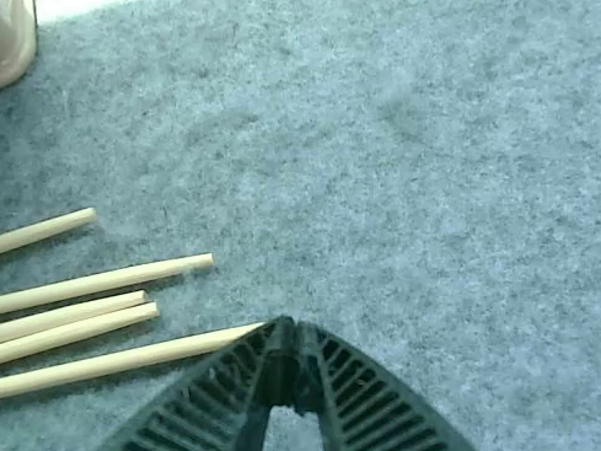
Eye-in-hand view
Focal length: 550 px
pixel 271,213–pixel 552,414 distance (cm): 10.4
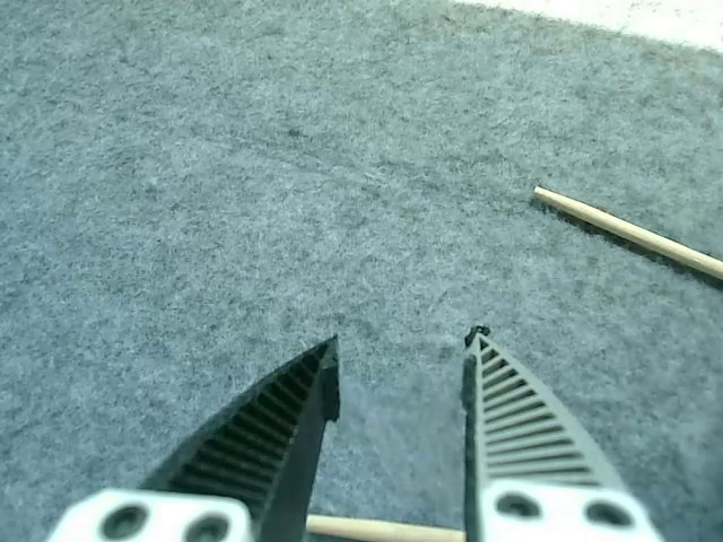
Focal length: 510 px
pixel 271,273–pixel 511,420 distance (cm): 11.9
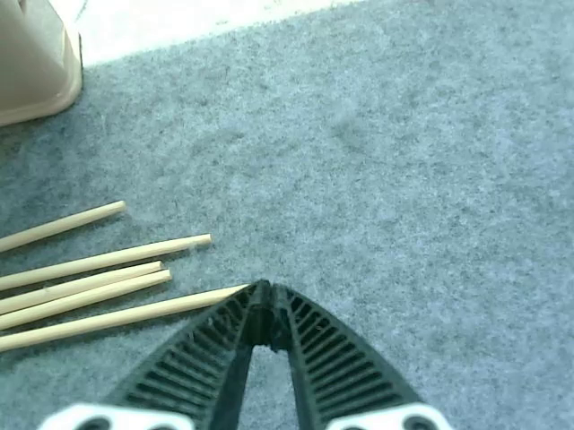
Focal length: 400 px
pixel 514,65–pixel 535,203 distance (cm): 8.1
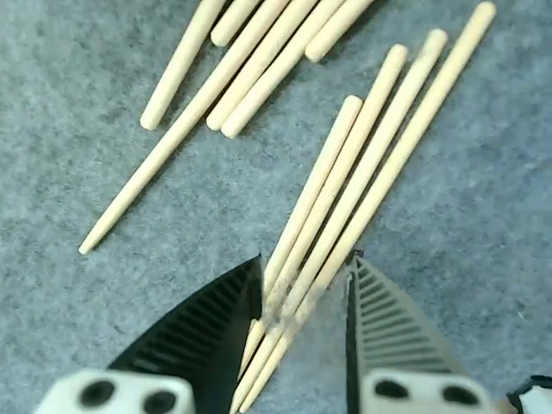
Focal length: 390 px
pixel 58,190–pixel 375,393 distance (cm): 13.0
